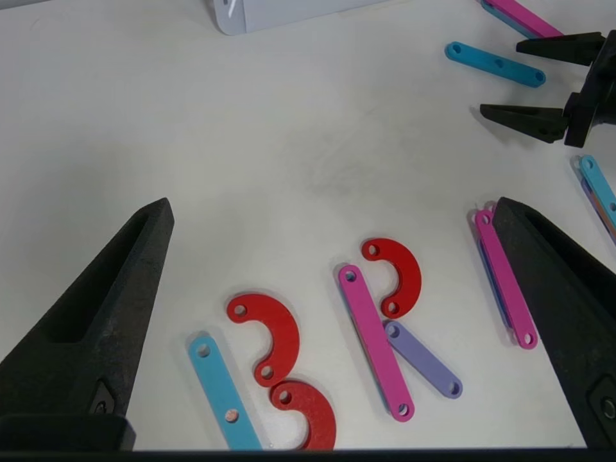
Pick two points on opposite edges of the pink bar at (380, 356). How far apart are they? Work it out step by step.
True span ≈ 13.0 cm
Edge pixels: (345, 265), (406, 421)
Apparent span = √((406 - 345)² + (421 - 265)²) = 168 px
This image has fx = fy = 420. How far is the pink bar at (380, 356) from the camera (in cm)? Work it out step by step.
Depth = focal length · true span / apparent span = 420 · 13.0 / 168 = 32.5 cm
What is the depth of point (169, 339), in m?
0.30
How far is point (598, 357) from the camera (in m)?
0.08
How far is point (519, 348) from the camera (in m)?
0.37
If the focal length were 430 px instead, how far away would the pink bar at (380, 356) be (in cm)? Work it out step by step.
Depth = focal length · true span / apparent span = 430 · 13.0 / 168 = 33.3 cm
